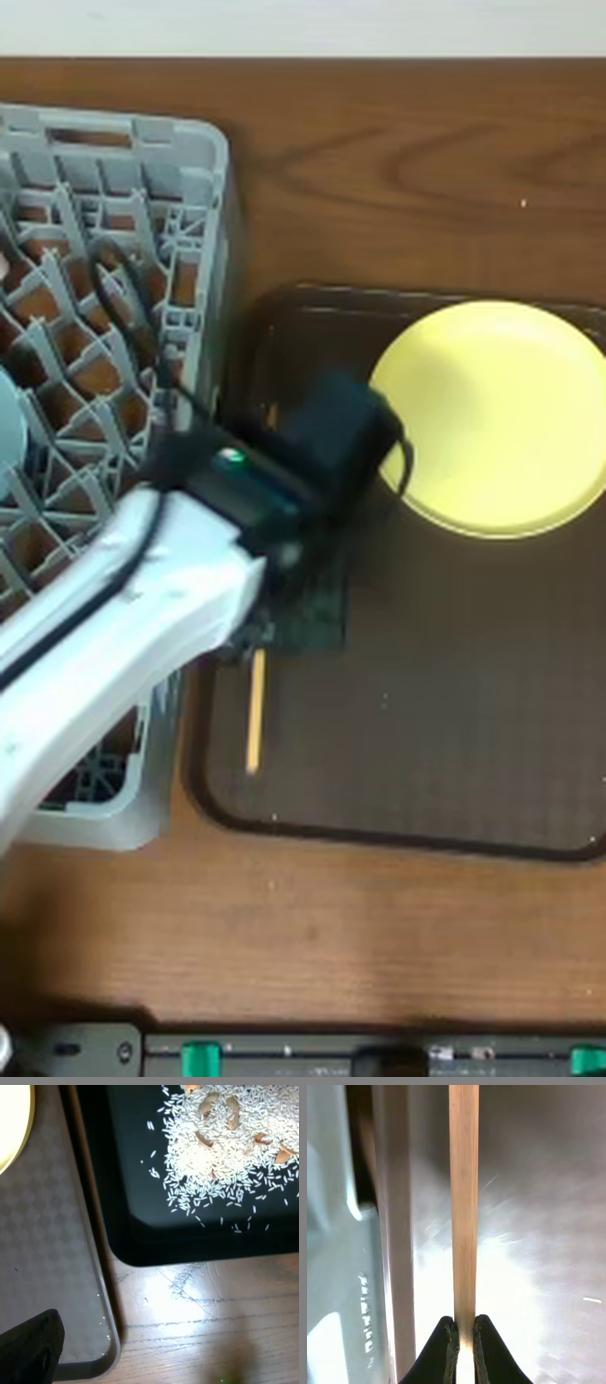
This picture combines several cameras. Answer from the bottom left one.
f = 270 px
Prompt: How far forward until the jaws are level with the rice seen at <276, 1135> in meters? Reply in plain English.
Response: 0.168 meters from the fingertips.

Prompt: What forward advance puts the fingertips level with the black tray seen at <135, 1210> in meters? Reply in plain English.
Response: 0.167 meters along the approach axis.

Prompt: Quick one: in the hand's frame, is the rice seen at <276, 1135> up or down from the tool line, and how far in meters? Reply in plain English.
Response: That's 0.052 meters up, gripper frame.

